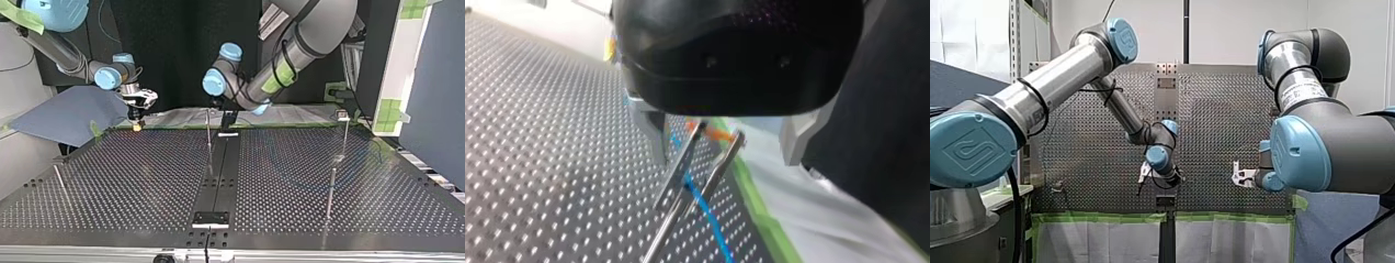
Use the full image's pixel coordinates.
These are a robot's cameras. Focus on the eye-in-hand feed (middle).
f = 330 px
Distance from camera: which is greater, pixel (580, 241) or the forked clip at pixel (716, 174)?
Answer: Pixel (580, 241) is further away.
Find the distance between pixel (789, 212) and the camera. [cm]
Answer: Roughly 54.3 centimeters from the viewpoint.
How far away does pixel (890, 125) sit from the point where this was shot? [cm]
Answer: Pixel (890, 125) sits about 74.8 centimeters away.
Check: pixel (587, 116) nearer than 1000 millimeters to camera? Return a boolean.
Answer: true
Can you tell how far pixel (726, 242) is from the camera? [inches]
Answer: I'd estimate 15.3 inches.
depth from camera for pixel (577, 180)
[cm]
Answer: Around 36.3 centimeters.
